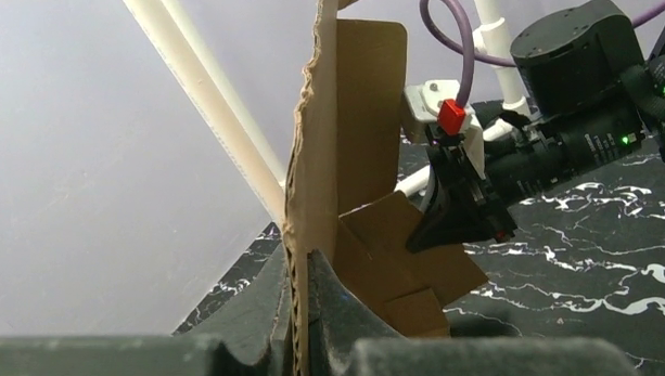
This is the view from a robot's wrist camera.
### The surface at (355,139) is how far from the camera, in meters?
about 0.36 m

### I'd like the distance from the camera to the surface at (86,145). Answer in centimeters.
about 66 cm

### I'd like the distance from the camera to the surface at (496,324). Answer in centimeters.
about 50 cm

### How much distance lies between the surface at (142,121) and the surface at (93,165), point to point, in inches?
about 4 in

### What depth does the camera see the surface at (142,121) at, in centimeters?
about 72 cm

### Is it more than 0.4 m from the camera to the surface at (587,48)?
no

